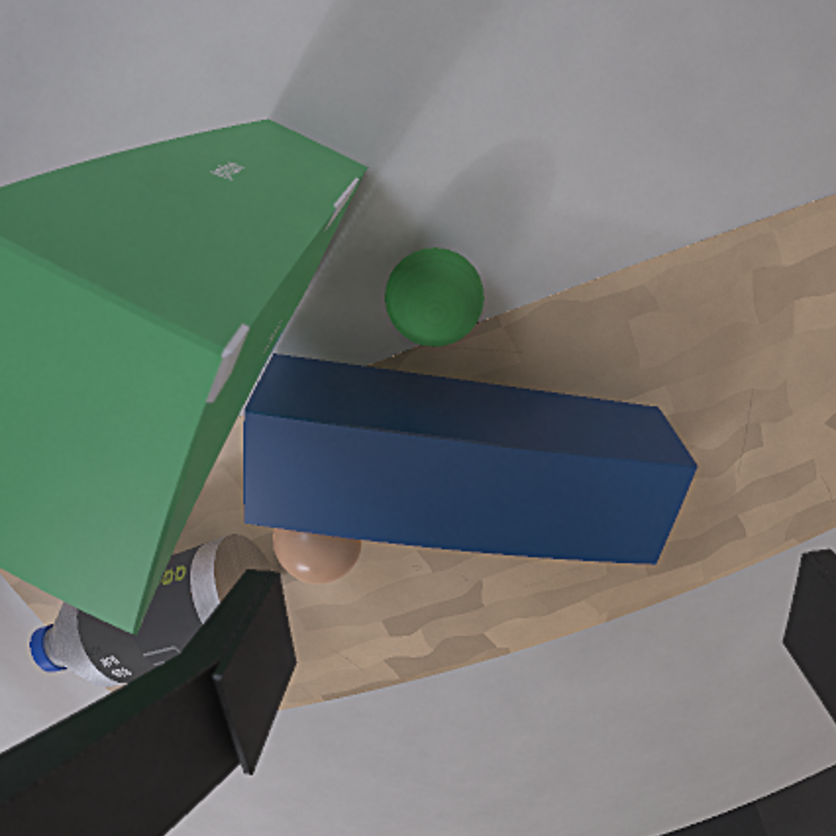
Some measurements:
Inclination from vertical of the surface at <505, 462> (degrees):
90°
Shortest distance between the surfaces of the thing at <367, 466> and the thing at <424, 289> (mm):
23 mm
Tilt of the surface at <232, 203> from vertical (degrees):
0°
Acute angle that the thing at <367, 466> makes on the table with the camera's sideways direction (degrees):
8°
